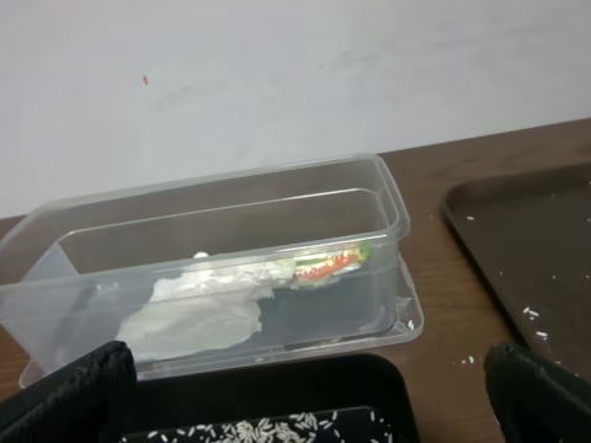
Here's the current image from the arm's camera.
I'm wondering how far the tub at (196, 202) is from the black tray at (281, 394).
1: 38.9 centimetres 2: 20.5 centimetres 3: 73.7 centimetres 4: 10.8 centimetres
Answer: 2
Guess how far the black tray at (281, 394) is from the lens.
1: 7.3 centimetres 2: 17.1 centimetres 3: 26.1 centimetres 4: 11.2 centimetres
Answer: 3
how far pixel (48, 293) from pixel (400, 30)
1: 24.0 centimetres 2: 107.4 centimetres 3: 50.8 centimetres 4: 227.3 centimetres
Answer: 3
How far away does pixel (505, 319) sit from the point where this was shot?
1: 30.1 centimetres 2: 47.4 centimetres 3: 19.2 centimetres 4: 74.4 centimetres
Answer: 1
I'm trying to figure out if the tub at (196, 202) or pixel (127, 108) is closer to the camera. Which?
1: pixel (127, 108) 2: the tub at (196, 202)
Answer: 2
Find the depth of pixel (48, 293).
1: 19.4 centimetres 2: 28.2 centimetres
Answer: 2
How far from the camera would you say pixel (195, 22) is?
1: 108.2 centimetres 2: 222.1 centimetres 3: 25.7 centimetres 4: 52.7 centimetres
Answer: 4
